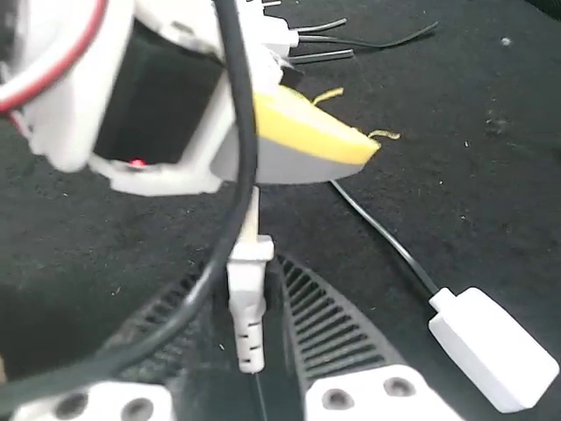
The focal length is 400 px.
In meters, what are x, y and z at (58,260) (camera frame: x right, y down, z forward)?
(-0.106, 0.027, 0.195)

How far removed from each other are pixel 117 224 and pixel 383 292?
142mm

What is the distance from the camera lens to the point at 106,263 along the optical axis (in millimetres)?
196

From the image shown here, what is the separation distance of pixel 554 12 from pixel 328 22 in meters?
0.225

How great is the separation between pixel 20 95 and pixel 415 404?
0.089 m

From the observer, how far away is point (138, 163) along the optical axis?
3.43 inches

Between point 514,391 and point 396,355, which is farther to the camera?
point 514,391

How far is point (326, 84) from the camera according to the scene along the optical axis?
281 millimetres

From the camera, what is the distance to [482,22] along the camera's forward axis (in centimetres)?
34.5

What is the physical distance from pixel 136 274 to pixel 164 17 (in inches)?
5.77

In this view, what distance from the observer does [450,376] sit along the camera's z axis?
7.25 inches

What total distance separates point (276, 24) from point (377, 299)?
197 mm

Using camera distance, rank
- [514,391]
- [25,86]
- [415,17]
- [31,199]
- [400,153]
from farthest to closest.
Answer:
[415,17], [400,153], [31,199], [514,391], [25,86]

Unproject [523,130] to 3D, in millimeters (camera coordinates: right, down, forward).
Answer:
(171, -51, 276)

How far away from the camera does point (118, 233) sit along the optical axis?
0.674 feet

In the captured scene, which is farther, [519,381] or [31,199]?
[31,199]

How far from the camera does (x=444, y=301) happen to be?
0.190m

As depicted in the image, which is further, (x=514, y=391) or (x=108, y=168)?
(x=514, y=391)

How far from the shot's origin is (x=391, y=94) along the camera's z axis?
0.283 metres

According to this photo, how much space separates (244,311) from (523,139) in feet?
0.808

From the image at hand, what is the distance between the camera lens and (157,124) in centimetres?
8.3

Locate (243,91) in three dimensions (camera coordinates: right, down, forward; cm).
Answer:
(-0.7, -2.3, 8.1)

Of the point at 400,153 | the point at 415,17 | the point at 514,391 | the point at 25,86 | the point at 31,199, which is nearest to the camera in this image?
the point at 25,86
